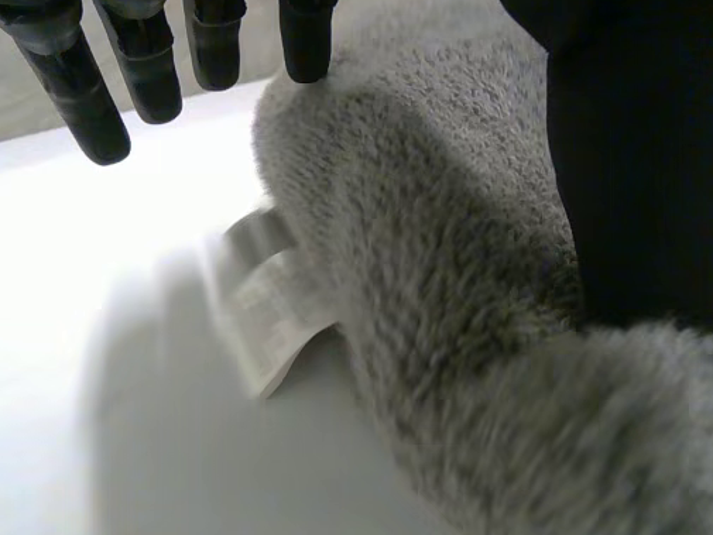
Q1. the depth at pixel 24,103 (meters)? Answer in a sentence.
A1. The distance from the camera to pixel 24,103 is 0.563 meters.

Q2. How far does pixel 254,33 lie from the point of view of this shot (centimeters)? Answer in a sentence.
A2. The camera is separated from pixel 254,33 by 61.6 centimeters.

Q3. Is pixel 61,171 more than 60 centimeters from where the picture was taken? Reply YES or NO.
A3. NO

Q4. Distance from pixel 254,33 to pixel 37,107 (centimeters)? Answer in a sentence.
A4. Measured point to point, pixel 37,107 and pixel 254,33 are 24.5 centimeters apart.

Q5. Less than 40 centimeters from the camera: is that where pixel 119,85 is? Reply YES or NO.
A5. NO

